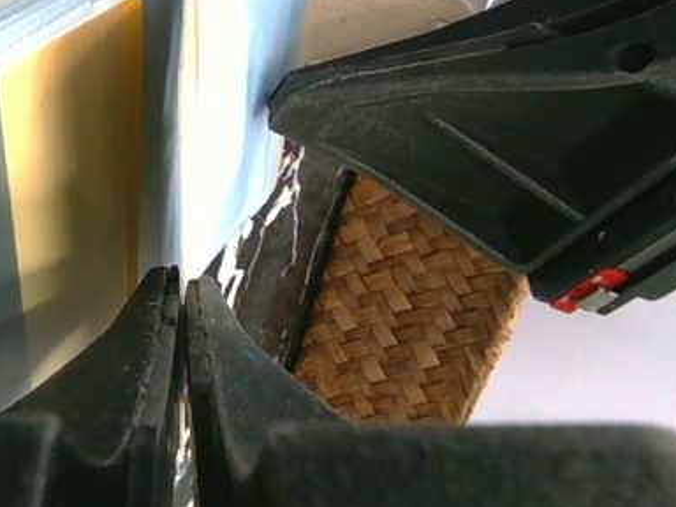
<question>Between the spot at (252, 280) and the spot at (88, 136), what's closest to the camera?</question>
<answer>spot at (88, 136)</answer>
<question>How far does the camera sit from the spot at (85, 146) in cm? Leave out the unit.</question>
<answer>13.0</answer>
<question>How far is the spot at (118, 154) from me, looking through this camera in cm? Leave out the unit.</question>
<answer>14.1</answer>
